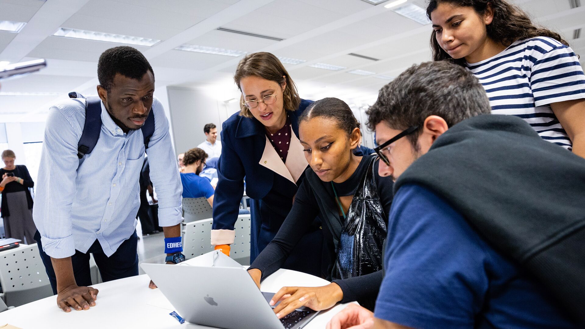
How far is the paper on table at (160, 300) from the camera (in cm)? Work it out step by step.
Opposite edges: (147, 302), (174, 309)
True size ≈ 9.2 cm
Size in the image = √((174 − 147)² + (309 − 302)²) = 28 px
Focal length ≈ 390 px
Distance = focal length × true size ÷ size in the image = 390 × 9.2 ÷ 28 = 128.1 cm
